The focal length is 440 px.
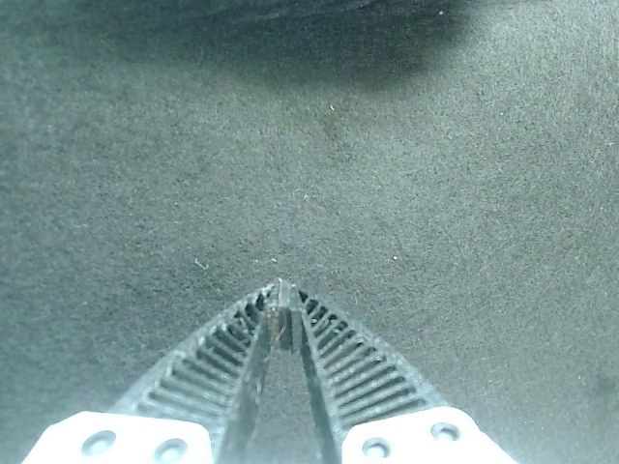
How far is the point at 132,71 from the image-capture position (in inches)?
6.43

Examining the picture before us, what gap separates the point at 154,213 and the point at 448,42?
0.146 metres

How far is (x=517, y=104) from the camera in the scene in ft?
0.648

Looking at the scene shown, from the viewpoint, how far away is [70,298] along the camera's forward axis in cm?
14.3

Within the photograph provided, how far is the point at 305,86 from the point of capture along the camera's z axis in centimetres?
17.6

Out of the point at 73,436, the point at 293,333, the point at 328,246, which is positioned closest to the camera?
the point at 73,436

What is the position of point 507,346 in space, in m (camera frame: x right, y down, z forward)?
(0.079, 0.047, 0.172)

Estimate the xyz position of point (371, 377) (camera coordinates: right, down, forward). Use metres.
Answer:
(0.014, 0.031, 0.092)

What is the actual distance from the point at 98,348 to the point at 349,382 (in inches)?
3.58

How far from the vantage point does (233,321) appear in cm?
11.0

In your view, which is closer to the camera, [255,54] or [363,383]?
[363,383]

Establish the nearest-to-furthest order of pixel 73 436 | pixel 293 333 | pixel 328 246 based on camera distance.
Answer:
pixel 73 436
pixel 293 333
pixel 328 246

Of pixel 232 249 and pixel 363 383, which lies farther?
pixel 232 249

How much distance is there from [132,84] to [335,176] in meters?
0.083

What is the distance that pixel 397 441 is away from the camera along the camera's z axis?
0.243ft

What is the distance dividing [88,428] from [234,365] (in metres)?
0.031

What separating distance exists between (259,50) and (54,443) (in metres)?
0.149

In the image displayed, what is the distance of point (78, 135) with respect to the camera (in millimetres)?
154

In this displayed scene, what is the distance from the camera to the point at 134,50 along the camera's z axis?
0.541 ft

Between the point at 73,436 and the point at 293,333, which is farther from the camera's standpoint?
the point at 293,333

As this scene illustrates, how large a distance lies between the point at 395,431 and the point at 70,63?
0.160 metres

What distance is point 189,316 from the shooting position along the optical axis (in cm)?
14.9

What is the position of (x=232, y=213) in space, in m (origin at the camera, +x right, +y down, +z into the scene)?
(-0.026, -0.005, 0.160)
